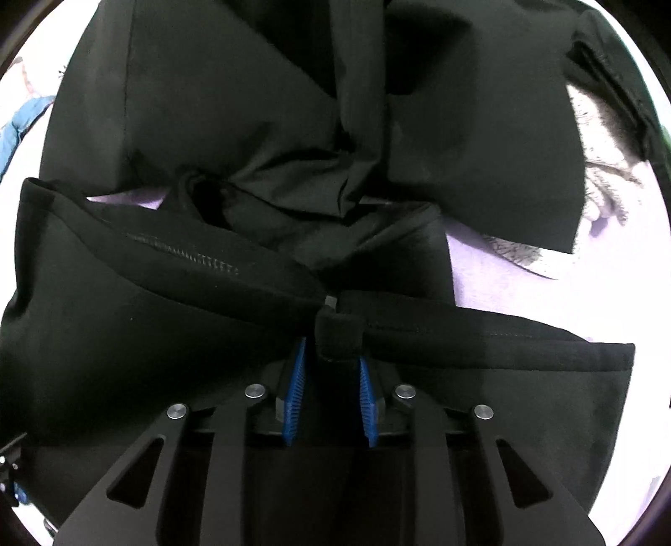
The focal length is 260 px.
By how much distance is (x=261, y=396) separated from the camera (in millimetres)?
73

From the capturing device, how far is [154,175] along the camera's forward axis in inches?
4.70

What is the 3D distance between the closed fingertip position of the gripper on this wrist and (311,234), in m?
0.066

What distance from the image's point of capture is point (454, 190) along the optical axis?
11.1 centimetres

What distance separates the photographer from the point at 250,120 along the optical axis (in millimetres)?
103

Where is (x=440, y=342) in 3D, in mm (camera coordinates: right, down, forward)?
(49, 27, 109)

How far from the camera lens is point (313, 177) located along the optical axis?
0.132 m

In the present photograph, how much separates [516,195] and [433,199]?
0.149 feet

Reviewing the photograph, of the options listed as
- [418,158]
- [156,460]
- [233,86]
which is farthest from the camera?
[418,158]

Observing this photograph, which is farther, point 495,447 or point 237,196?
point 237,196

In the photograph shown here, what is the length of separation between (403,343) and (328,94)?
12.0cm

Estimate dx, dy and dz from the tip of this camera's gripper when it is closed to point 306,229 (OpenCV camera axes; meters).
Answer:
(-0.016, -0.067, 0.016)

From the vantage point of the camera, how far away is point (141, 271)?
0.312 feet

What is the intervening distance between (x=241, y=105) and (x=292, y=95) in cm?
2.5

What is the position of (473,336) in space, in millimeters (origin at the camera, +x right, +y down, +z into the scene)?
(67, 26, 110)

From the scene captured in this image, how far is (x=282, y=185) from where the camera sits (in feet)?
0.438

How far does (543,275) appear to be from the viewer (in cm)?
14.7

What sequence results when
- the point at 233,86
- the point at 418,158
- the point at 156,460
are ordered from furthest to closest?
the point at 418,158
the point at 233,86
the point at 156,460

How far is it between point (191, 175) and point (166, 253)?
0.057 metres

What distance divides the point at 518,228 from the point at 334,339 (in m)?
0.116

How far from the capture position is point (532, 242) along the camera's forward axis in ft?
0.396

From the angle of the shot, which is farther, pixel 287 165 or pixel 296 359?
pixel 287 165

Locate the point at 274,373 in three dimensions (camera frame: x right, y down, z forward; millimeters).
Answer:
(-21, 33, 89)

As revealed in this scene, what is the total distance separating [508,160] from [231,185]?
150 millimetres

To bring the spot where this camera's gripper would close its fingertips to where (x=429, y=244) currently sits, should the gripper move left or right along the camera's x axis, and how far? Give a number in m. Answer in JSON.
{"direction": "right", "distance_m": 0.046}
